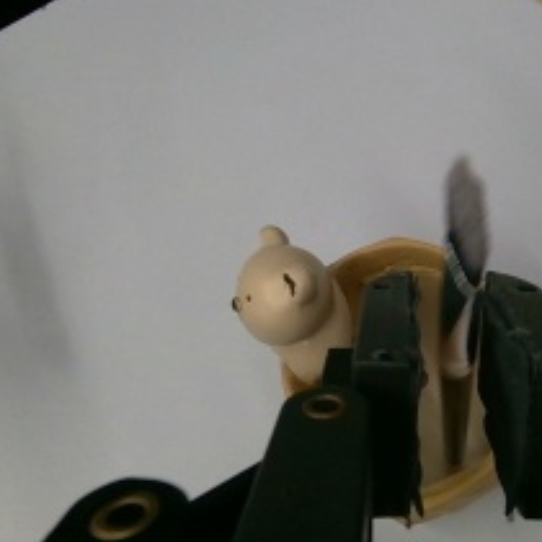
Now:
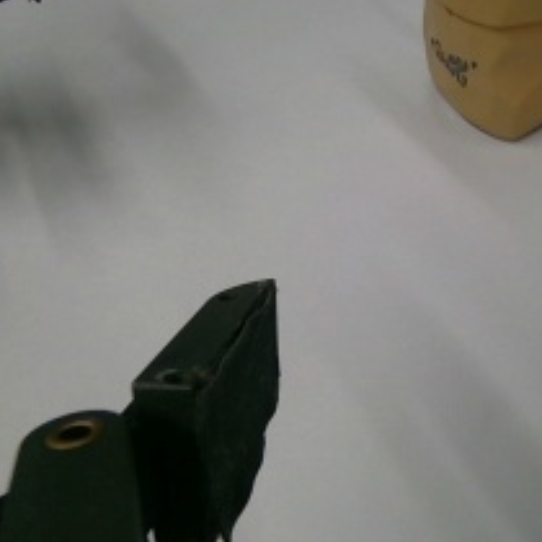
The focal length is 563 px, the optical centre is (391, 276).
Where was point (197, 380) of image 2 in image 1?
on the gripper
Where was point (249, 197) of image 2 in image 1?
hidden
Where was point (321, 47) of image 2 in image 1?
[225, 259]
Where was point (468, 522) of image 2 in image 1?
out of view
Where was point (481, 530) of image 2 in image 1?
out of view
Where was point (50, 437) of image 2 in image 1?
on the gripper
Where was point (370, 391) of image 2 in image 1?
out of view
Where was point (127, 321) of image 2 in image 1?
out of view
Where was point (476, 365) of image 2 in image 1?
out of view
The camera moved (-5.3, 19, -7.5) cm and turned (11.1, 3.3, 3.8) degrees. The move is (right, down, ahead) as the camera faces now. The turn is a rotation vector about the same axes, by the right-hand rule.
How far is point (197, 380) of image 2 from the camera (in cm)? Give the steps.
In image 1: it moves with the camera, so can't triangulate
Depth: about 6.8 cm
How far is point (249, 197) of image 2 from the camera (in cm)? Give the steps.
In image 1: hidden, so can't triangulate
Depth: about 27.8 cm
